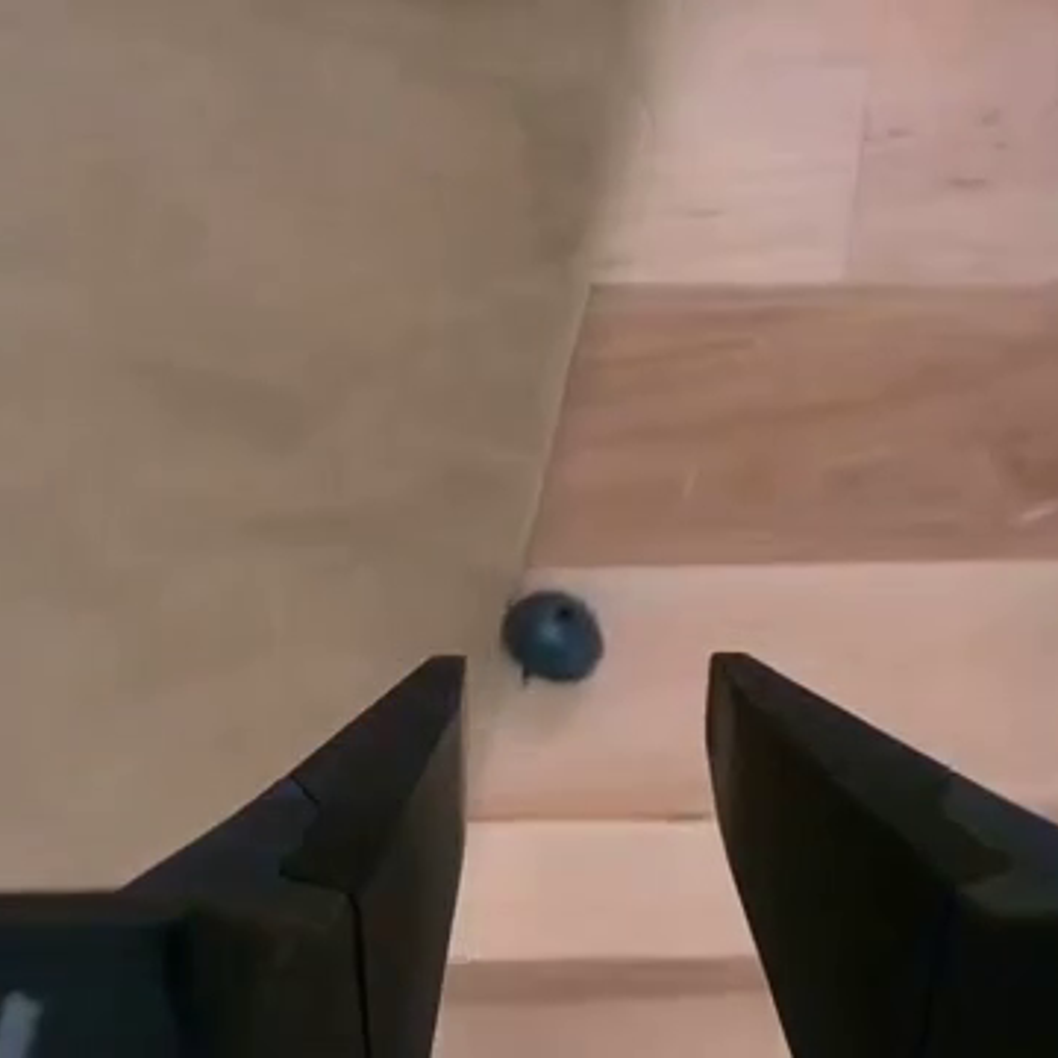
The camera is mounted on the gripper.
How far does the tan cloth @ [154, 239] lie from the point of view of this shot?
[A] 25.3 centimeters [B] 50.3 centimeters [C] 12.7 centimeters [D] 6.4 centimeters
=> [C] 12.7 centimeters
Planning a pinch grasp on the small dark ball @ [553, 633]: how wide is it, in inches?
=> 0.6 inches
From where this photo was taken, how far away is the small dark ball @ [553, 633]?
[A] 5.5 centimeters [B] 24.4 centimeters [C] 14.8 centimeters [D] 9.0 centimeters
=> [C] 14.8 centimeters
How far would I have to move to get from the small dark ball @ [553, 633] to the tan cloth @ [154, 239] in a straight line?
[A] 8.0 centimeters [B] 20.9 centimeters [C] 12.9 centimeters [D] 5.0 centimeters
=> [A] 8.0 centimeters
